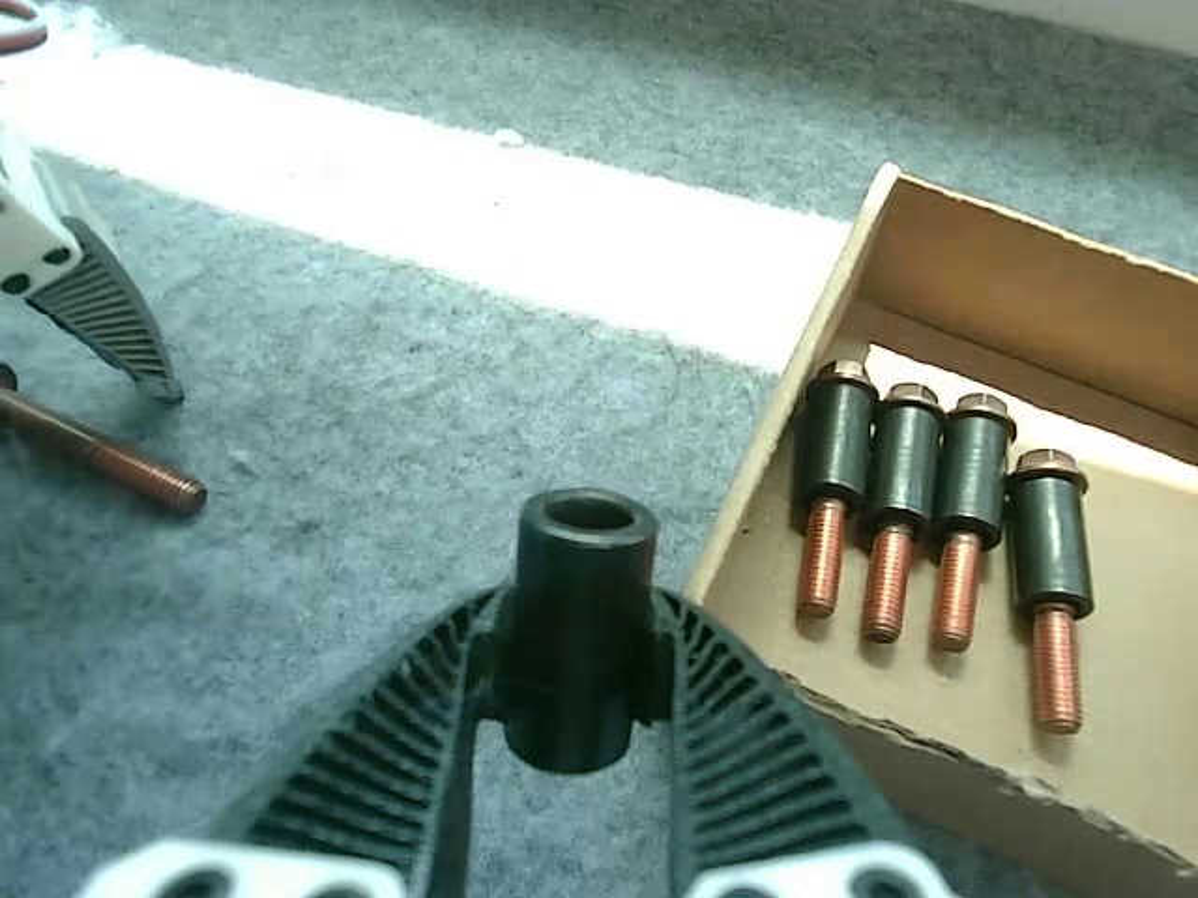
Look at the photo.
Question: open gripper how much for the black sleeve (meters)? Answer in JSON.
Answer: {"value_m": 0.023}

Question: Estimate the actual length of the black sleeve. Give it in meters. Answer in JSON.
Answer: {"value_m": 0.039}

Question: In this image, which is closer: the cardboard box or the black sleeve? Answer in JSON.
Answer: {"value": "black sleeve"}

